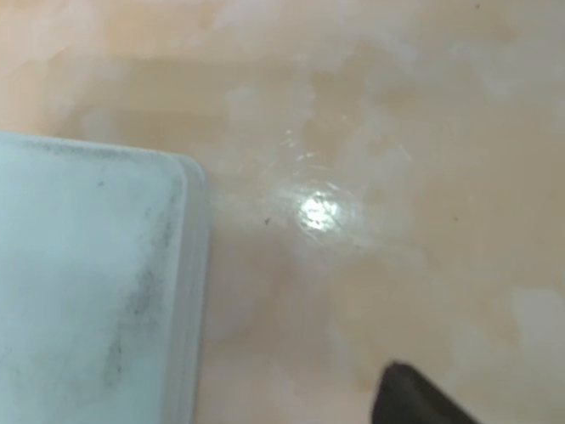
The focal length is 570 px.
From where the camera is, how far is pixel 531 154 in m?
0.187

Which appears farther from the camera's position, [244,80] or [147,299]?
[244,80]

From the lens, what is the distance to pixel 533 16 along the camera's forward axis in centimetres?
18.9

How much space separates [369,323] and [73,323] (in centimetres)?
8.6

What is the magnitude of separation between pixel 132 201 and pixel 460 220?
0.096 metres

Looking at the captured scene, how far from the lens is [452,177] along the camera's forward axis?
0.610 ft

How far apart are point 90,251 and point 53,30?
9.7 cm

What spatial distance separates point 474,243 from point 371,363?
4.2cm

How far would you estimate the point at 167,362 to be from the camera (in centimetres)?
13.1

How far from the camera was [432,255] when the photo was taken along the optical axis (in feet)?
0.606

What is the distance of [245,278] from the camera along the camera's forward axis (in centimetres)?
18.3

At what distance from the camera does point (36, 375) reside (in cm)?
12.9

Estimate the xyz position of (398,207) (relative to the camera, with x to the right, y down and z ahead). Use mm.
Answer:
(30, -3, 185)

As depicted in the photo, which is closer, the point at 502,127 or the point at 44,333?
the point at 44,333

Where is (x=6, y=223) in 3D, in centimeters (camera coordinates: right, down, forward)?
(-6.7, 0.4, 13.2)

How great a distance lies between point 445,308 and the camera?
0.603 feet
